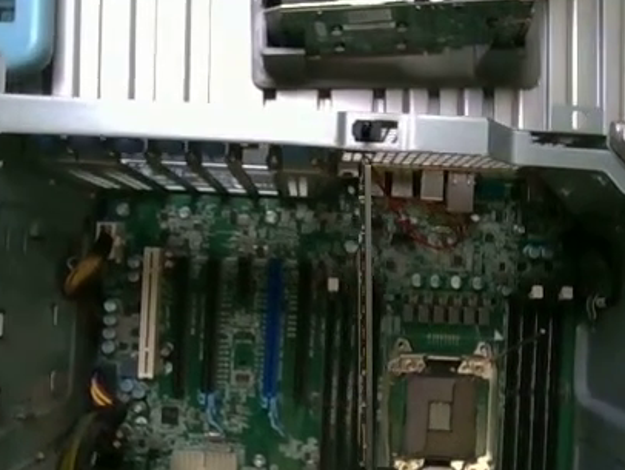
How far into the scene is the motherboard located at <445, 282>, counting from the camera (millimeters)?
414
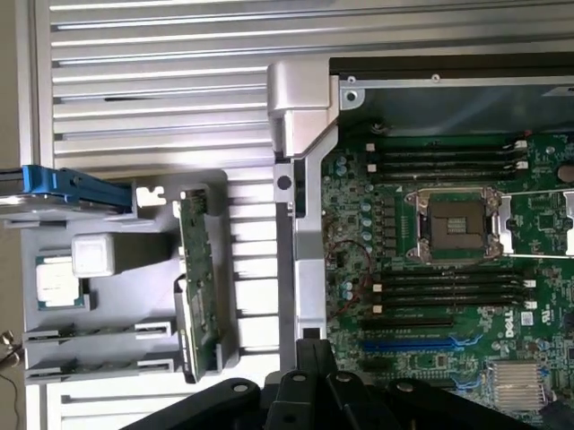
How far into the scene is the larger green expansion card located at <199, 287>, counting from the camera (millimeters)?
306
